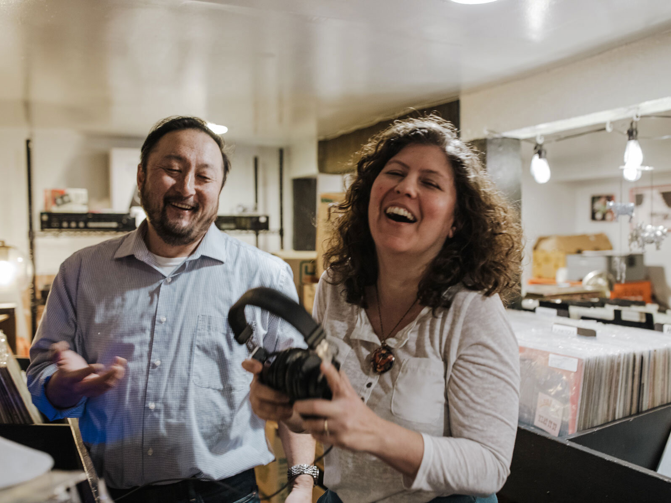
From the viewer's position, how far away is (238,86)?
329cm

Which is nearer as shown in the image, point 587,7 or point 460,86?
point 587,7

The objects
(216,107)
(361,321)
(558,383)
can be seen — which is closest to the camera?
(361,321)

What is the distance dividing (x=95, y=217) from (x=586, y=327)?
459 cm

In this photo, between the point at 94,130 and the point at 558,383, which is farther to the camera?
the point at 94,130

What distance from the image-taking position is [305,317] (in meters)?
0.79

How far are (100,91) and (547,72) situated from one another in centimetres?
296

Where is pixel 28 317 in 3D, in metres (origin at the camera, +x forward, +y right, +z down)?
(5.20, -3.23, 0.70)

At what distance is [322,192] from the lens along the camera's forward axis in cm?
498

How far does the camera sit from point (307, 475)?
4.27 feet

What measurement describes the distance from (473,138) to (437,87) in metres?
0.42

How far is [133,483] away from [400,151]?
108 centimetres

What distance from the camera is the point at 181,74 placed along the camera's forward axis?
9.93 ft

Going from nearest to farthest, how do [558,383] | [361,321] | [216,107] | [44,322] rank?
[361,321] < [44,322] < [558,383] < [216,107]

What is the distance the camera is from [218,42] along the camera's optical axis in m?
2.47

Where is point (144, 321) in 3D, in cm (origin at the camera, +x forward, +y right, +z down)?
(135, -52, 19)

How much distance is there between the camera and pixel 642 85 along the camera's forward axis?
232 centimetres

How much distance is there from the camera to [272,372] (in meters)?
0.81

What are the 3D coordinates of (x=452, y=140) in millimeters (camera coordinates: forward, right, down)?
(1182, 285, -269)

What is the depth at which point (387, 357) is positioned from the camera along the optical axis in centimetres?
107

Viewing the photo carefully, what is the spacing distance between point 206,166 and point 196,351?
20.9 inches

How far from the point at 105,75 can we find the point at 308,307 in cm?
226

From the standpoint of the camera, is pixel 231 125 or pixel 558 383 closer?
pixel 558 383
